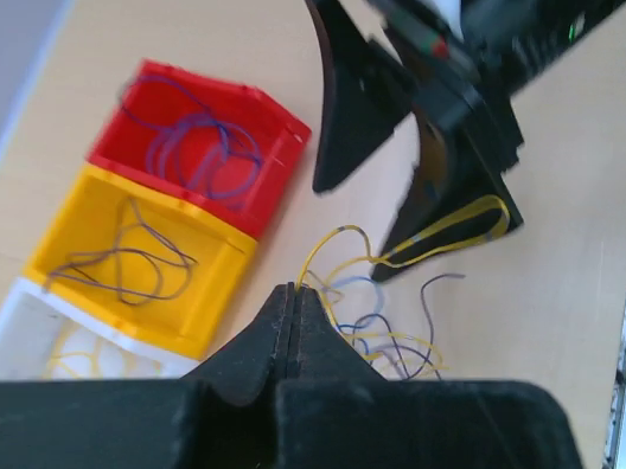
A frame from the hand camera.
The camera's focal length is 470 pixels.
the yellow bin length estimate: 7.1 inches
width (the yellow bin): 4.7 inches
